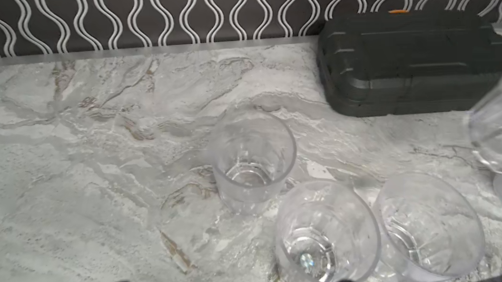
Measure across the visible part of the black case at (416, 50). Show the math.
True span ≈ 14.3 cm
Opposite edges: (414, 11), (421, 112)
Apparent span = √((421 - 414)² + (112 - 11)²) = 101 px
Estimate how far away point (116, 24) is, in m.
0.51
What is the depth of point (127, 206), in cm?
36.0
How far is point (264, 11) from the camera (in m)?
0.53
